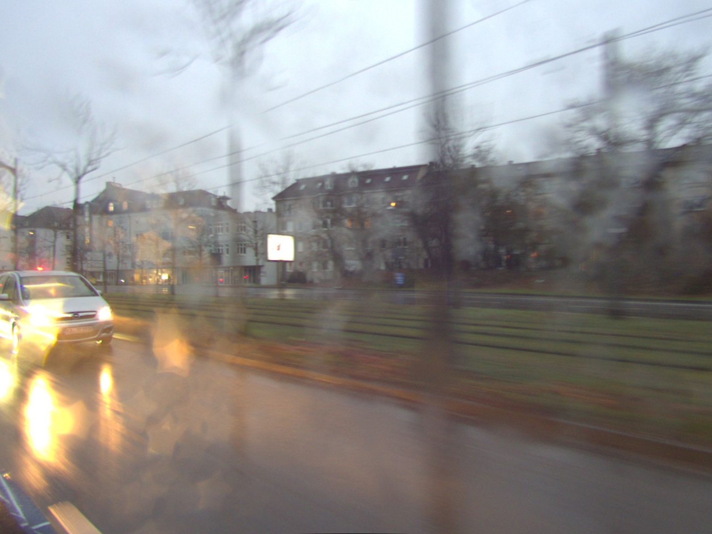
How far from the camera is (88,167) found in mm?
16190

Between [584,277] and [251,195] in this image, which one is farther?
[584,277]

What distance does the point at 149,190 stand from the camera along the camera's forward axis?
30.4m

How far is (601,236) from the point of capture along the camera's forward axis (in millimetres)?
27033

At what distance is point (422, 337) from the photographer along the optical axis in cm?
932

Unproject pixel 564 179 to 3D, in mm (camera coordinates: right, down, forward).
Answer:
(12325, -5044, 26181)

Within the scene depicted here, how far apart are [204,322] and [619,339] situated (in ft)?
35.0

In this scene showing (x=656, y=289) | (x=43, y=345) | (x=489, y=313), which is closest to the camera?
(x=43, y=345)

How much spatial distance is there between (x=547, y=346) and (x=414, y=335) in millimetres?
2715

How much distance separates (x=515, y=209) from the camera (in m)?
32.5

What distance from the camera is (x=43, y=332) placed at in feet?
29.8

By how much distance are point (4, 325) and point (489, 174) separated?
33563mm

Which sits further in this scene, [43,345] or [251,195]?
[251,195]

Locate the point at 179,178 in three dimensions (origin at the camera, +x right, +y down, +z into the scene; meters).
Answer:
(-12.14, -5.94, 30.58)

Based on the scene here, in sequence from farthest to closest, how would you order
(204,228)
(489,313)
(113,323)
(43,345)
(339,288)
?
1. (204,228)
2. (339,288)
3. (489,313)
4. (113,323)
5. (43,345)

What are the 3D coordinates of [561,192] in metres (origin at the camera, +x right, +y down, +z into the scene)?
(12.05, -4.22, 26.01)

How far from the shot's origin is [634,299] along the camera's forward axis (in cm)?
2082

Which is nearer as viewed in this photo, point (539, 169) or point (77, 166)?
point (77, 166)

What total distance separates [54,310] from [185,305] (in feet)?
39.9

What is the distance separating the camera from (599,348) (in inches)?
308

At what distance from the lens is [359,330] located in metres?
10.6

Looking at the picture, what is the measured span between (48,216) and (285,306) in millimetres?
35284

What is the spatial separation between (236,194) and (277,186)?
14.0 metres
